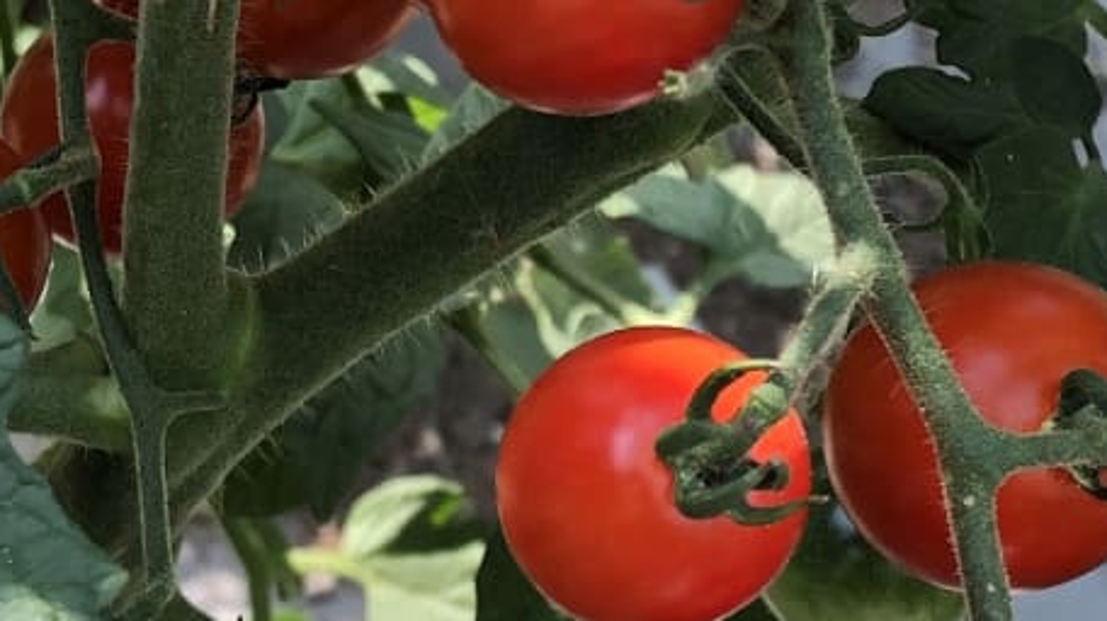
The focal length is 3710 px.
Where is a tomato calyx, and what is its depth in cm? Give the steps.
Pixel: (731, 449)
Edges: (729, 365), (734, 520)
Size in pixels = sqrt((734 - 729)^2 + (520 - 365)^2) = 155 px
True size: about 1.2 cm
Distance from the camera = focal length * true size / size in pixels = 3710 * 1.2 / 155 = 28.7 cm
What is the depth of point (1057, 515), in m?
0.306
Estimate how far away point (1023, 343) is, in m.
0.313
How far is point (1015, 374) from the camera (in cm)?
31.1
